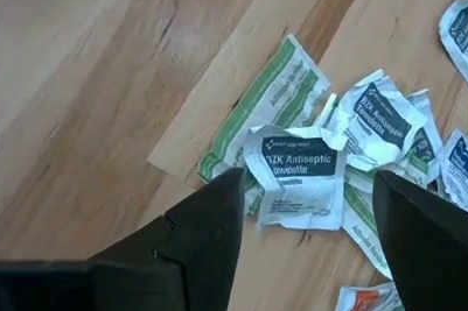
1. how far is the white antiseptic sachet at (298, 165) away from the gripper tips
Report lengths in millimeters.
about 61 mm
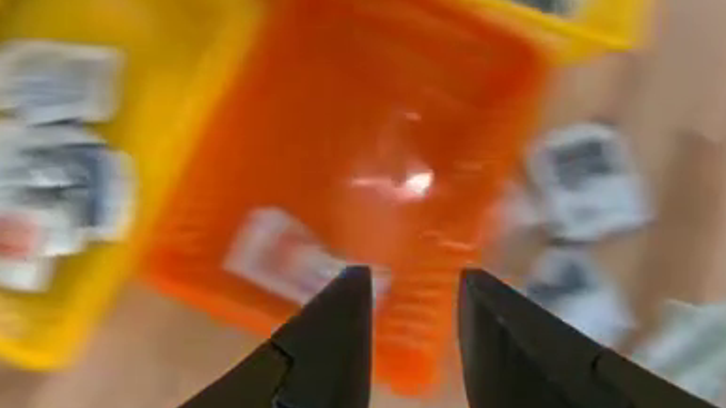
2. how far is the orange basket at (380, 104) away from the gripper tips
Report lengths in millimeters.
about 193 mm
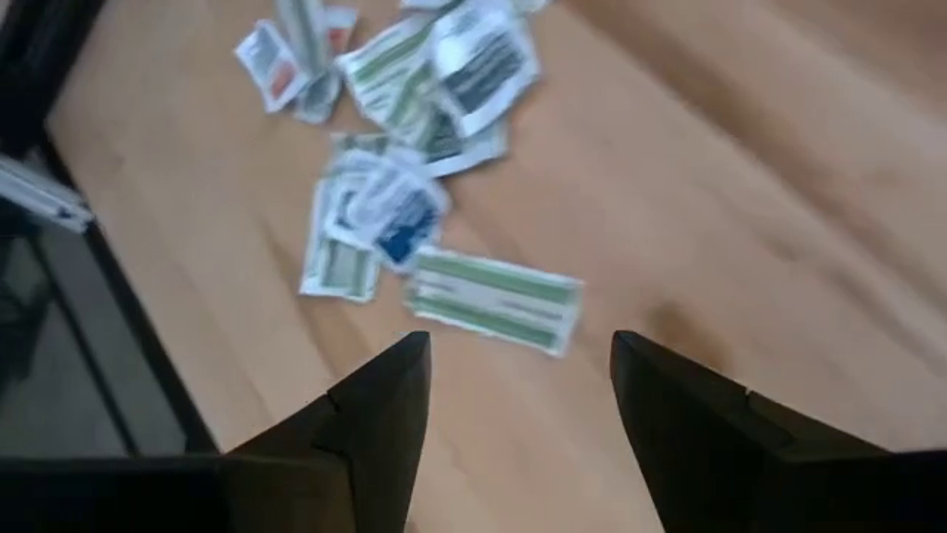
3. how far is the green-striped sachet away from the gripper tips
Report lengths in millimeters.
about 113 mm
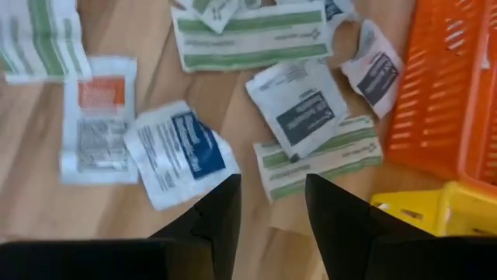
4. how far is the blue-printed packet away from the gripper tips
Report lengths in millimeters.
about 55 mm
